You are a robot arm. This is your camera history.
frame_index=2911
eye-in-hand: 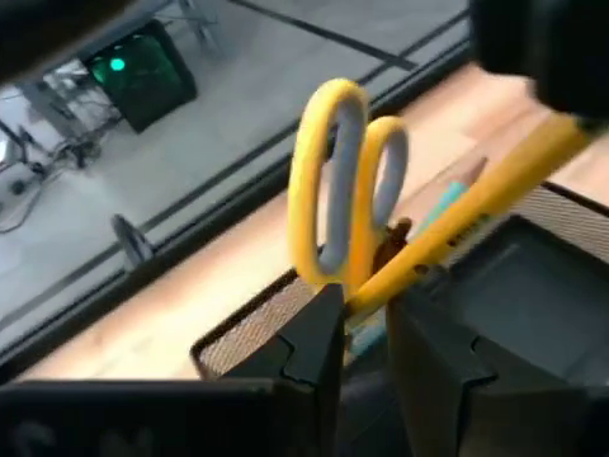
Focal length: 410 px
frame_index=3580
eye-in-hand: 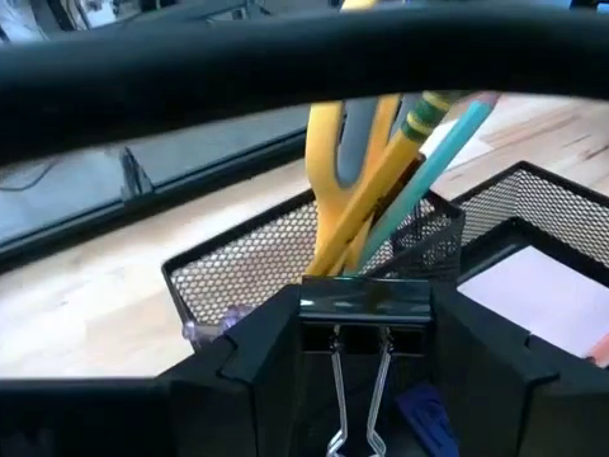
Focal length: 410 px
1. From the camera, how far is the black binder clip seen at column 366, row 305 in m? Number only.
0.09
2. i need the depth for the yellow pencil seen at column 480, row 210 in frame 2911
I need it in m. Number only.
0.07
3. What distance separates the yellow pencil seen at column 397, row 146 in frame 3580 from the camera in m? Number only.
0.10
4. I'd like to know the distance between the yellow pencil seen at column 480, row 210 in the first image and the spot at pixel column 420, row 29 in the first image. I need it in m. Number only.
2.47
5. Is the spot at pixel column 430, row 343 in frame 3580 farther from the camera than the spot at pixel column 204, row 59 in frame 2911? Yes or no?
no
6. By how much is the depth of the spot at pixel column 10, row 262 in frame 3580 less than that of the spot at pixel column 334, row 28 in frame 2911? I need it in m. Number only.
2.24
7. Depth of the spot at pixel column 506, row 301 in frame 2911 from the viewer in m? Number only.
0.24
